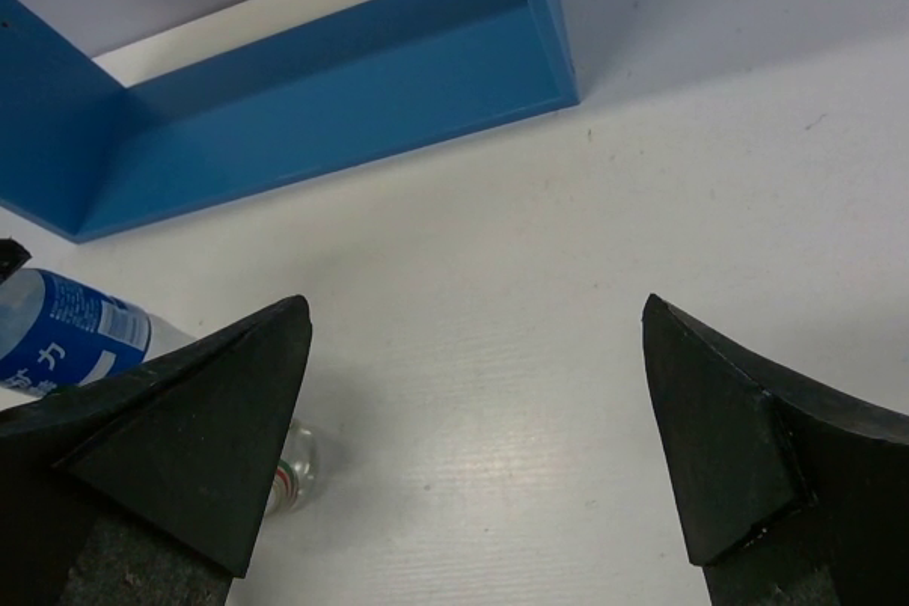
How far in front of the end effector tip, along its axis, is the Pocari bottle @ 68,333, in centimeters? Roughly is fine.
About 8 cm.

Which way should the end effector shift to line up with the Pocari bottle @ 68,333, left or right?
Left.

